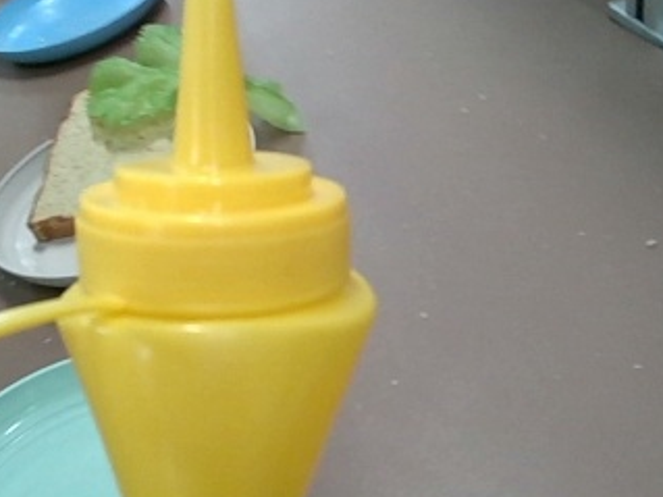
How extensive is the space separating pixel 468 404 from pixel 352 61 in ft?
1.194

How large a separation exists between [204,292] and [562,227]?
0.380 meters

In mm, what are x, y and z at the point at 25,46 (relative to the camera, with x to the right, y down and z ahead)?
(-310, -204, 809)

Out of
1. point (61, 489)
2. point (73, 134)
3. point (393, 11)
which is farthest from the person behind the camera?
point (393, 11)

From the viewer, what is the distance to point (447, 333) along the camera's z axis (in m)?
0.413

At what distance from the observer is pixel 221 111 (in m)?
0.111

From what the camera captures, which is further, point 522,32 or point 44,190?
point 522,32

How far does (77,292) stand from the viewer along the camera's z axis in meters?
0.113

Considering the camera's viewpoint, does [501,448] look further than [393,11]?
No

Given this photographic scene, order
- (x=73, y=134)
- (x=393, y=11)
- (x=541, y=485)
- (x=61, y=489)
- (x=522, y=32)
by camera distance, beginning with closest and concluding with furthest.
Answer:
(x=541, y=485)
(x=61, y=489)
(x=73, y=134)
(x=522, y=32)
(x=393, y=11)

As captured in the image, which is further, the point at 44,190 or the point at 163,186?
the point at 44,190

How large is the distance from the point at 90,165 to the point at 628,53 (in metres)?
0.386

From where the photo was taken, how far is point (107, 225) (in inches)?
4.13

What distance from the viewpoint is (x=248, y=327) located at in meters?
0.106

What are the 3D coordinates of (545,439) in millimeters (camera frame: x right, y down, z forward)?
(93, 84, 353)

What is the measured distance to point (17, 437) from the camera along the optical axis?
0.403 m

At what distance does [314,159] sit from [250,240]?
461 millimetres

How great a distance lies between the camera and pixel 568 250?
17.34 inches

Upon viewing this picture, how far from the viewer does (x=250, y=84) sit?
0.579 m

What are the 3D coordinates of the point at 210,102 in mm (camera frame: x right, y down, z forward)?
(-17, -20, 111)

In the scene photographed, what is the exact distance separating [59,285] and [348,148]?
21.4 cm

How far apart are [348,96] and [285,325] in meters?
0.524

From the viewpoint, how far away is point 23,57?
0.782m
